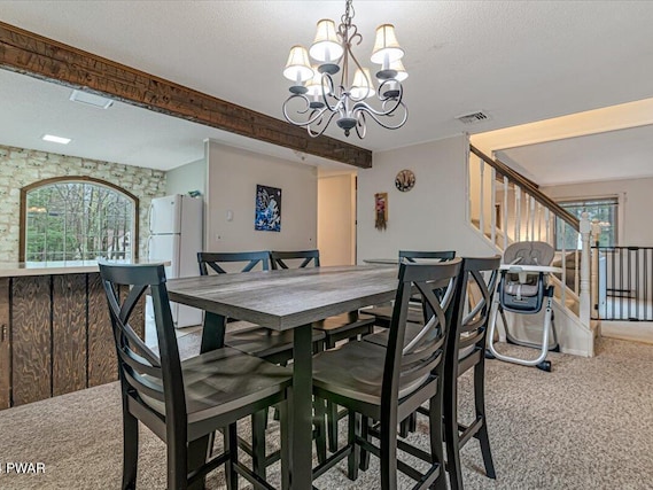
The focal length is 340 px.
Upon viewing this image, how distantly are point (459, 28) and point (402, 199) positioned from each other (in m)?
2.84

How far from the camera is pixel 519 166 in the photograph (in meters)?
6.30

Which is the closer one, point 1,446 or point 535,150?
point 1,446

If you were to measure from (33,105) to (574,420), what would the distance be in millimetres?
5000

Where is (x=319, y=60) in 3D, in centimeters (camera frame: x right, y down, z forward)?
(-4, -95, 178)

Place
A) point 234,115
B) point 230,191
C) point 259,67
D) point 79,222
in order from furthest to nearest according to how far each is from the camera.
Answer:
point 79,222 → point 230,191 → point 234,115 → point 259,67

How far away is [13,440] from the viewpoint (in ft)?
5.98

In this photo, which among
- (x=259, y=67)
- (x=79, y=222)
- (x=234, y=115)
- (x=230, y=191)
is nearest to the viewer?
(x=259, y=67)

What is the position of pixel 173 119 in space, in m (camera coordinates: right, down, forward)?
(-1.61, -1.32, 3.61)

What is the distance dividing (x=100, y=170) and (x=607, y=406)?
22.5 ft

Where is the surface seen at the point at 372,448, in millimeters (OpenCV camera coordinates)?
(184, 815, 1379)

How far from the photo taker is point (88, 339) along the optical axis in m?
2.43

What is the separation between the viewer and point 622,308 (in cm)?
588

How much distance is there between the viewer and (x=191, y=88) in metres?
2.97

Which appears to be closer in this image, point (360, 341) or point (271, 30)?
point (360, 341)

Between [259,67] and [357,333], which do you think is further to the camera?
[259,67]

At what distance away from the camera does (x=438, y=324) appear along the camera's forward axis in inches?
47.9

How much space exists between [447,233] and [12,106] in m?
4.83

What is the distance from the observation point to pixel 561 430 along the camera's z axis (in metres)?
1.93

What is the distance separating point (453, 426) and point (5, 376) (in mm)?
2620

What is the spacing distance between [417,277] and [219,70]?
2.43 meters

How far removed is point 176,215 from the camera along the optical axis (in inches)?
165

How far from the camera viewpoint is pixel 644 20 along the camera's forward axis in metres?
2.03
